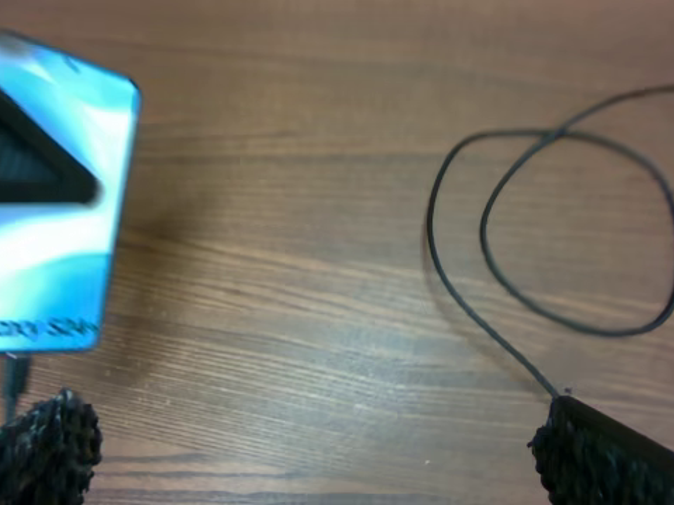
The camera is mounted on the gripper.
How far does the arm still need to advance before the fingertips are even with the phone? 5.3 inches
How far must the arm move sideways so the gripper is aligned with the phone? 6.0 inches to the left
